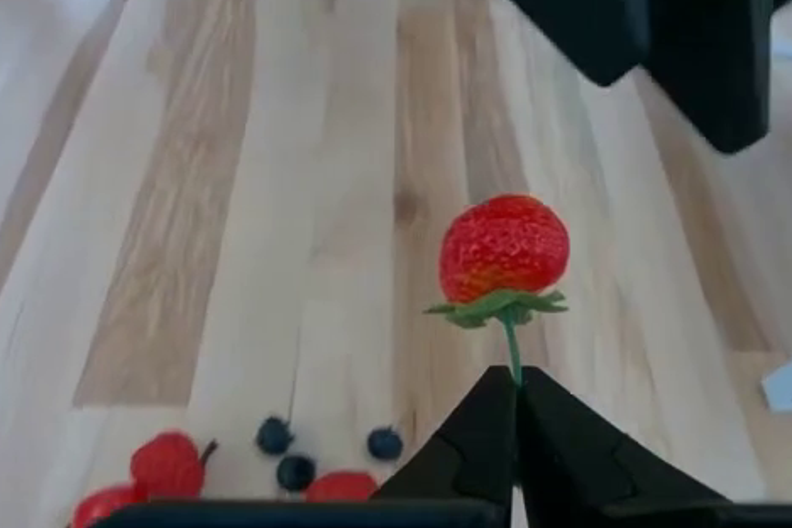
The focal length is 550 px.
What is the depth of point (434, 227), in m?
0.303
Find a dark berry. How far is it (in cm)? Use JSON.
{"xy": [385, 442], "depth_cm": 22.8}
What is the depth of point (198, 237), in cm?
27.6
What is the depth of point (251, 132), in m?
0.317
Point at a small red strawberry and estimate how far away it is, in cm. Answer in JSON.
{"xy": [166, 462], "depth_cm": 20.3}
